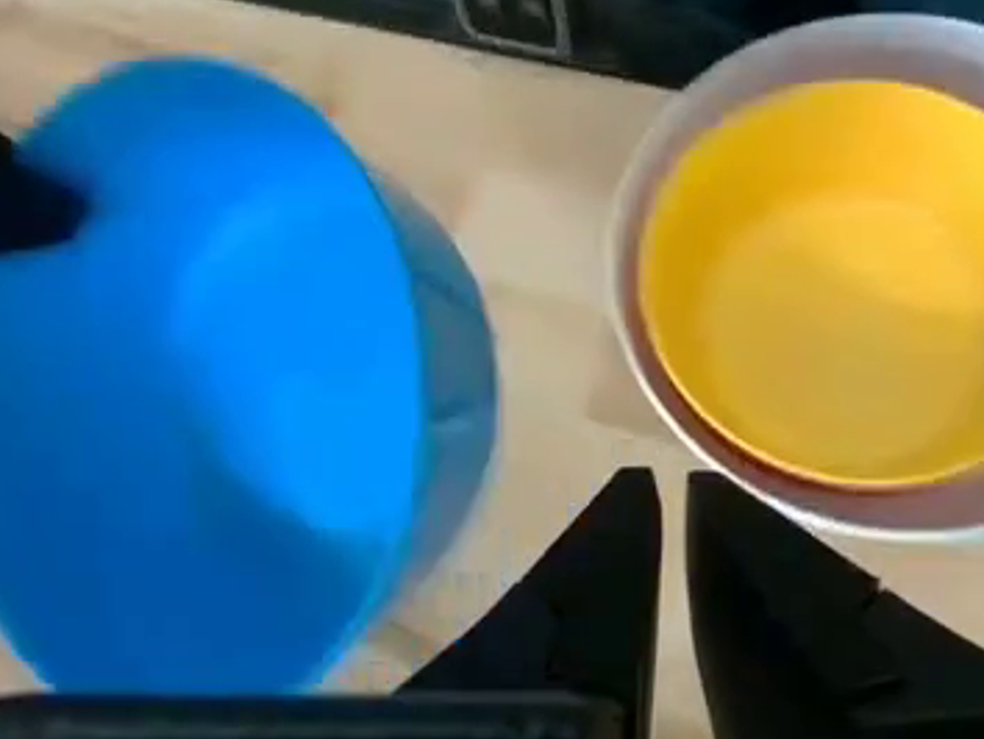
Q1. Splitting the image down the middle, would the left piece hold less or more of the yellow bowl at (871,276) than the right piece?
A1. Less

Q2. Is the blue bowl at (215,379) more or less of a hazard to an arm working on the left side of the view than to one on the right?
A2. More

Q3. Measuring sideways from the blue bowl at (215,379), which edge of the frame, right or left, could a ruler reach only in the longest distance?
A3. Right

